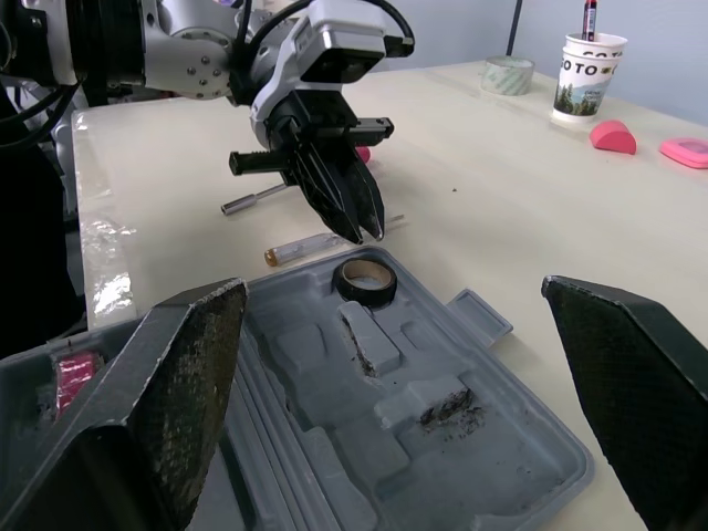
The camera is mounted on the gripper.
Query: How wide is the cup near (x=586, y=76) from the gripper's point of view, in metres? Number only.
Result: 0.06
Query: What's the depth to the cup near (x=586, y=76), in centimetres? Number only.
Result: 53
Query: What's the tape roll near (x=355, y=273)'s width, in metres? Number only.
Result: 0.04
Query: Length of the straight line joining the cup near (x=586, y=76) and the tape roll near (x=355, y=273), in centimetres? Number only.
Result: 45
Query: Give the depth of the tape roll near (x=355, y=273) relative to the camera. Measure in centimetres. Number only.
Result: 29
